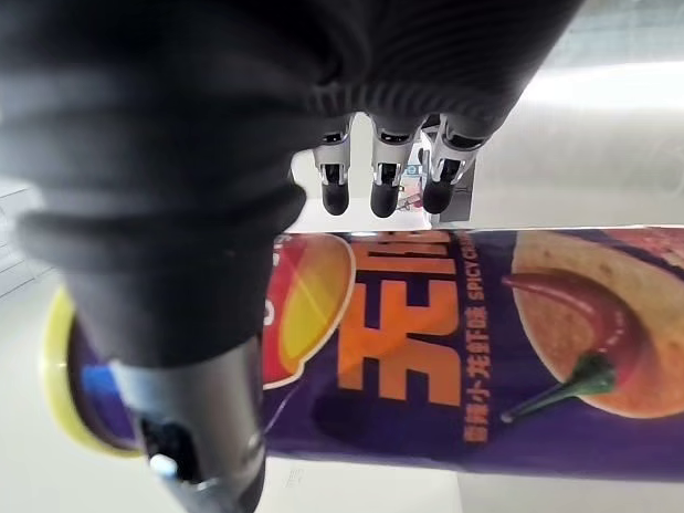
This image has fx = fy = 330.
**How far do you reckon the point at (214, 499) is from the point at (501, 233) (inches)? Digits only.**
4

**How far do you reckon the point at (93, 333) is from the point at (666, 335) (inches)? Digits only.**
5

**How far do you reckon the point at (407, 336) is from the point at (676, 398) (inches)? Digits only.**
3

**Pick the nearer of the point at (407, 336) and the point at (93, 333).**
point at (93, 333)

